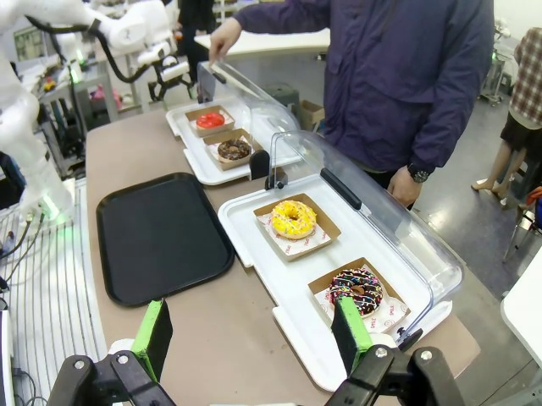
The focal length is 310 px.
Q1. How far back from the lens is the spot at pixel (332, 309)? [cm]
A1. Approx. 48.8 centimeters.

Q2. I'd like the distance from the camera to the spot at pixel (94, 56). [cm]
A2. Approx. 198.4 centimeters.

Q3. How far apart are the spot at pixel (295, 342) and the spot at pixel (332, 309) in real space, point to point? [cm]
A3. Approx. 8.5 centimeters.

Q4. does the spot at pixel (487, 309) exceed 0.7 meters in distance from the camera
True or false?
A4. True.

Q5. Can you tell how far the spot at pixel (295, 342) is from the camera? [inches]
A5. Approx. 17.7 inches.

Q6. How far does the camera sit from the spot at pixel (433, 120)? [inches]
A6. Approx. 22.8 inches.

